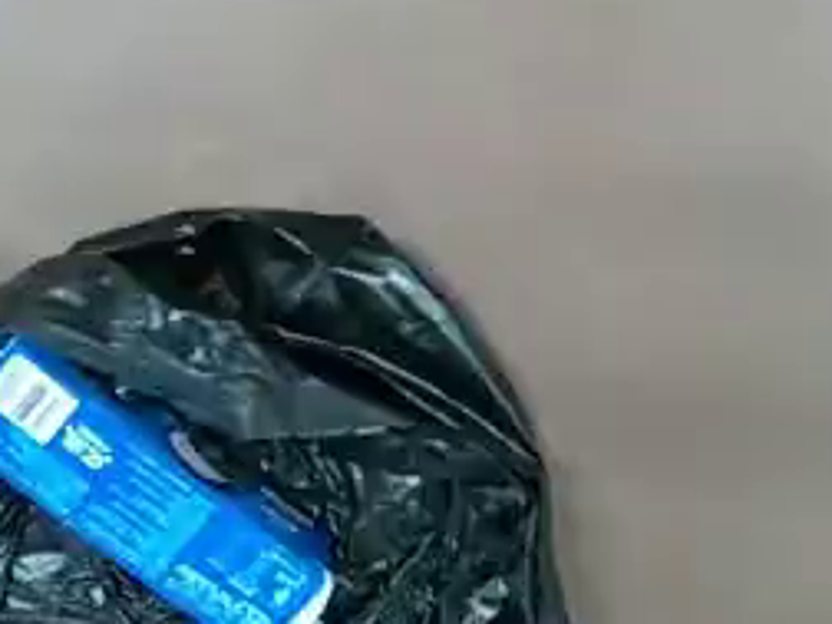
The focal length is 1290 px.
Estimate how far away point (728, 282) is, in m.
0.593
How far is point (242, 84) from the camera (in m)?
0.574
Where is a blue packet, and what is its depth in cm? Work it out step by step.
Position in the image: (222, 553)
Endpoints: (105, 555), (179, 453)
Size in pixels = sqrt((179 - 105)**2 + (555 - 453)**2) = 126 px
True size ~ 5.6 cm
Depth = focal length * true size / size in pixels = 1290 * 5.6 / 126 = 57.3 cm
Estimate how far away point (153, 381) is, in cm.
52.7
